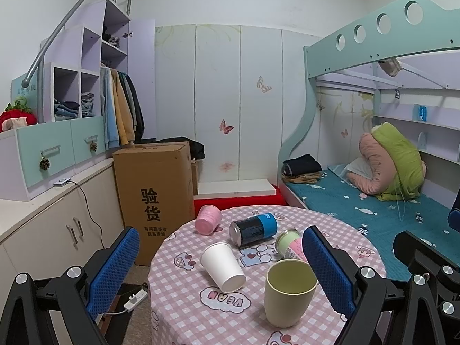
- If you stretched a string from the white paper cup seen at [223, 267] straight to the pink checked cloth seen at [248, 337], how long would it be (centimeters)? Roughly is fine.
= 14
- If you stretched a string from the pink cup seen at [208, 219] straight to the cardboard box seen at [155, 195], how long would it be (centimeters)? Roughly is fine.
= 76
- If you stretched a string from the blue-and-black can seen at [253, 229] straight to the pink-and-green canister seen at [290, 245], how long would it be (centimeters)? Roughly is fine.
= 11
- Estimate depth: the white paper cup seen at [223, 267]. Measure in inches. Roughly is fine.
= 14
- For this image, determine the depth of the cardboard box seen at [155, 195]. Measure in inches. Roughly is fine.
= 48
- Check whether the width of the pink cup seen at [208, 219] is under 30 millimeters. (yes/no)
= No.
